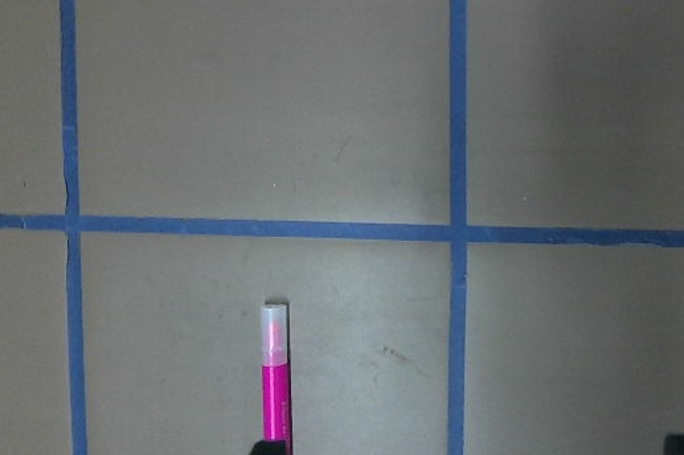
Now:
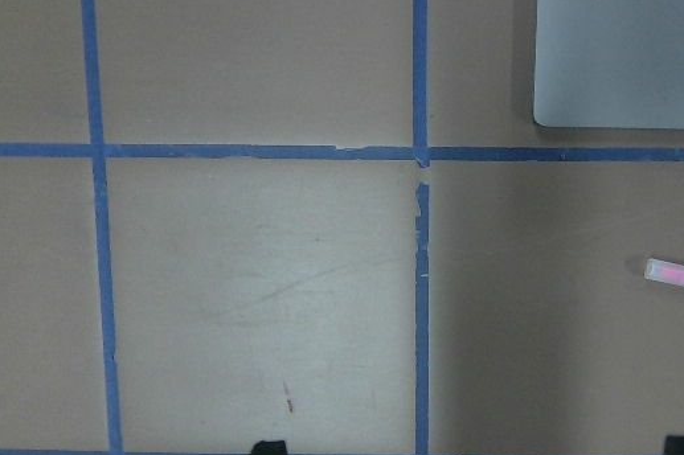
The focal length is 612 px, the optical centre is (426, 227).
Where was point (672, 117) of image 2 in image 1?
out of view
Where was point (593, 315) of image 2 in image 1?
out of view
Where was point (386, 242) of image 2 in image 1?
out of view
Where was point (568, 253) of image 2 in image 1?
out of view
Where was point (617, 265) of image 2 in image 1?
out of view
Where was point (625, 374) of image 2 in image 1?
out of view
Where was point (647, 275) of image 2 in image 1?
out of view
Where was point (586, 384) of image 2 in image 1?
out of view
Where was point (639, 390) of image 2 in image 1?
out of view
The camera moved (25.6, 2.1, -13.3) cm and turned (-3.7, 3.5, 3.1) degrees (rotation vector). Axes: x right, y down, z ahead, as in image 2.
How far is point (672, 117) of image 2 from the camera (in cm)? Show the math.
Match in image 1: out of view, so can't triangulate
Estimated depth ≈ 46.5 cm
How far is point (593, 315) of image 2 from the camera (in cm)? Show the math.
Match in image 1: out of view, so can't triangulate
Estimated depth ≈ 49.3 cm
